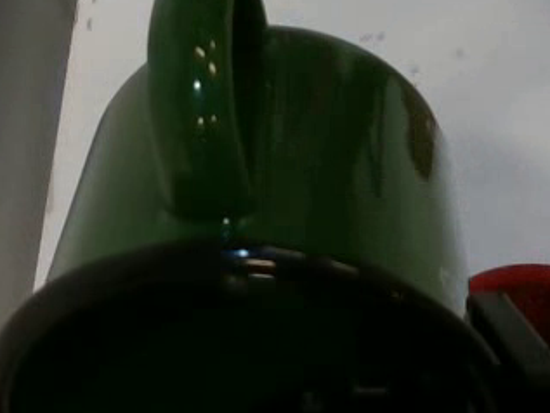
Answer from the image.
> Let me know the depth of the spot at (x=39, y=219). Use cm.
about 58.2 cm
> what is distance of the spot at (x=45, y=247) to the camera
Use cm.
about 57.9 cm
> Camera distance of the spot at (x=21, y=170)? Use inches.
about 23.1 in
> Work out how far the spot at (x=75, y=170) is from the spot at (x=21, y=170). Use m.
about 0.035 m
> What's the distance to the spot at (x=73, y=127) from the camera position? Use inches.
about 22.6 in
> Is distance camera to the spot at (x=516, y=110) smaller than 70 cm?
yes
